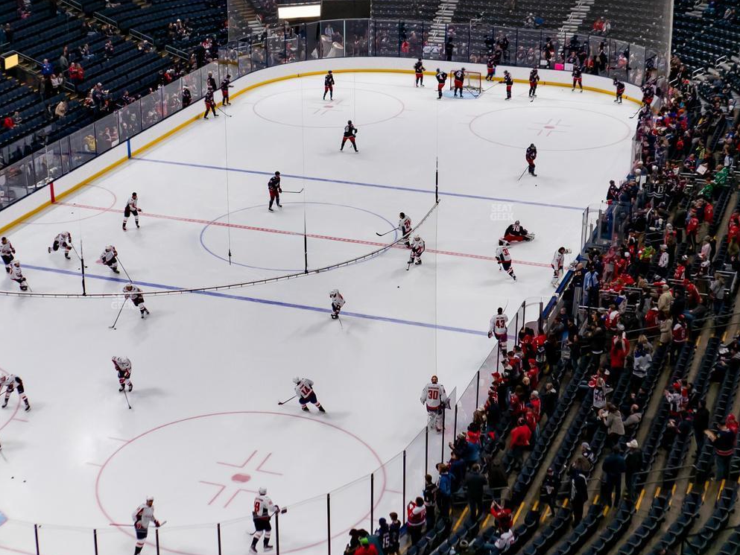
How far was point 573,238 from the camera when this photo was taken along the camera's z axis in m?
30.6

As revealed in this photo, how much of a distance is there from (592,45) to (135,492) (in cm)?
2924

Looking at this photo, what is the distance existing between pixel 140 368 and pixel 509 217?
11489 mm

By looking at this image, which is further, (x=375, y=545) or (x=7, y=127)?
(x=7, y=127)

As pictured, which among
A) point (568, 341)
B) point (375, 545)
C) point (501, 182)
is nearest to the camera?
point (375, 545)

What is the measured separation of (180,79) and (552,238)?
1498cm

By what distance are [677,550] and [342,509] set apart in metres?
5.30

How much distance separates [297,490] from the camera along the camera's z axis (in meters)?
20.2

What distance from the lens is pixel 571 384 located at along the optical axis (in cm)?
2165

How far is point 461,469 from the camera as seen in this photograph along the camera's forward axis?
1875cm

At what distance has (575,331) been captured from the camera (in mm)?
23001

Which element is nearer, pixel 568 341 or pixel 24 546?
pixel 24 546

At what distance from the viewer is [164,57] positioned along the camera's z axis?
143ft

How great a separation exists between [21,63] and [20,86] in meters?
1.83

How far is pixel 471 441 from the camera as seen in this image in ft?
65.0

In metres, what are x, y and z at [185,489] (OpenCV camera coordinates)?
(-2.86, 3.29, 20.17)

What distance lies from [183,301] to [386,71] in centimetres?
2185

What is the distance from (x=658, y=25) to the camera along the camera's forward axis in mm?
43177

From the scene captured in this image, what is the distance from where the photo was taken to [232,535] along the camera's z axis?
61.8 feet

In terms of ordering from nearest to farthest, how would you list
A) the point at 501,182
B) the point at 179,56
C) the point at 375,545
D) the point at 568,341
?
the point at 375,545, the point at 568,341, the point at 501,182, the point at 179,56

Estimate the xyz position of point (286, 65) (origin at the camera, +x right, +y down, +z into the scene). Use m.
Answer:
(-2.98, -7.55, 46.05)

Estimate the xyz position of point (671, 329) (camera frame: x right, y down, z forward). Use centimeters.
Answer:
(516, 89, 2269)

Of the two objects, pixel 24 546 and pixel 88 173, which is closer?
pixel 24 546
